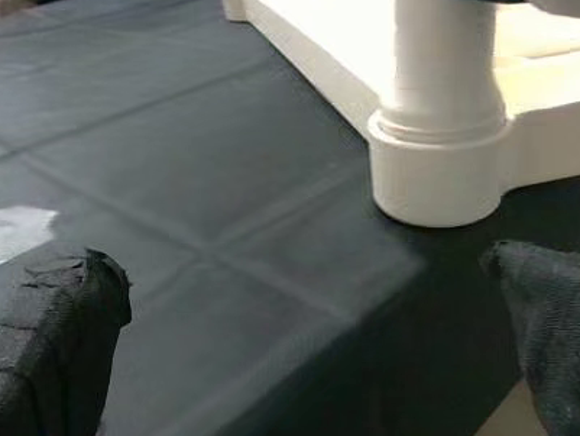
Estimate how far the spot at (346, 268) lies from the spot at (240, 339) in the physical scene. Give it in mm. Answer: That's roughly 56 mm.
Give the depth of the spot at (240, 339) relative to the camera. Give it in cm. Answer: It's about 20.3 cm away.
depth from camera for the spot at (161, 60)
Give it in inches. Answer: Roughly 21.3 in.
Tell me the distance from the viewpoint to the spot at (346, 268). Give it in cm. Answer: I'd say 23.6 cm.
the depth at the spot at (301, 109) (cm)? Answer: Its depth is about 40.0 cm.
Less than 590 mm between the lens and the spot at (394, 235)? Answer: yes
